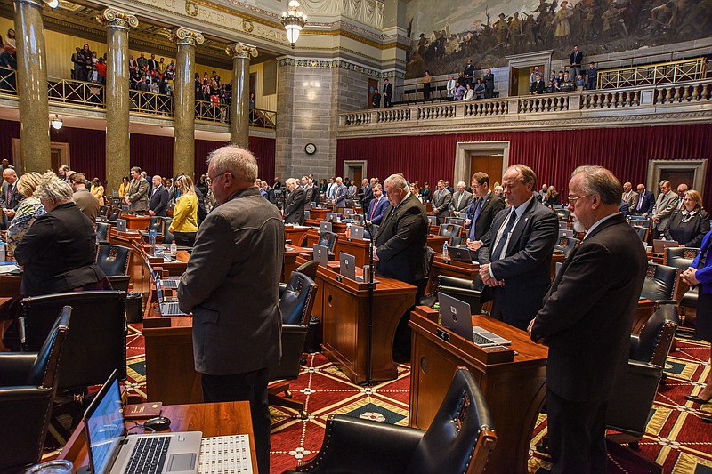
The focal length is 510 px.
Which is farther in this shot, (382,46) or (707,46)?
(382,46)

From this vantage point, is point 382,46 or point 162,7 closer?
point 162,7

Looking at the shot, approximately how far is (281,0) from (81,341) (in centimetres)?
1591

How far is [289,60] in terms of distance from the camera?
17.1 m

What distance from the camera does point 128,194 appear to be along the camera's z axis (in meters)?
10.4

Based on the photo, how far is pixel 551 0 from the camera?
15.4 metres

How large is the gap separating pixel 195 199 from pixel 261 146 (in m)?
12.8

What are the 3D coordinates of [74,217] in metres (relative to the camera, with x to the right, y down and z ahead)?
(-1.61, -0.11, 2.89)

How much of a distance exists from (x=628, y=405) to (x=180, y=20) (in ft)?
48.9

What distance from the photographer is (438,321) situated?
2.57 metres

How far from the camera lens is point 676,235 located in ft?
22.3

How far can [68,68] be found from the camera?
16688mm

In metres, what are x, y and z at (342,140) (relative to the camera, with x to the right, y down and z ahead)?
(-0.48, -3.38, 17.77)

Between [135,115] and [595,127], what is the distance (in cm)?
1234

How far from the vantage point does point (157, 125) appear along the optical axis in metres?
15.1

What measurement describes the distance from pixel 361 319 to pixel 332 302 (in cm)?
55

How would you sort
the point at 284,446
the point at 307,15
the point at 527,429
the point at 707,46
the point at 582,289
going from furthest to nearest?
the point at 307,15, the point at 707,46, the point at 284,446, the point at 527,429, the point at 582,289

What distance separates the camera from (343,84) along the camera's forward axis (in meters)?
17.4

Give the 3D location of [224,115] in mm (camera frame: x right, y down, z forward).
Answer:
(-4331, -4023, 16688)

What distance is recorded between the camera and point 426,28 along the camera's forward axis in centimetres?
1836

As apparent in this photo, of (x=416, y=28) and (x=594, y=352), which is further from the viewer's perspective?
(x=416, y=28)

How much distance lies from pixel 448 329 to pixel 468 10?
1735 centimetres

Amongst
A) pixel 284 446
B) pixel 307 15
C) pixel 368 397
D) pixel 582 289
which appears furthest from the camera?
pixel 307 15
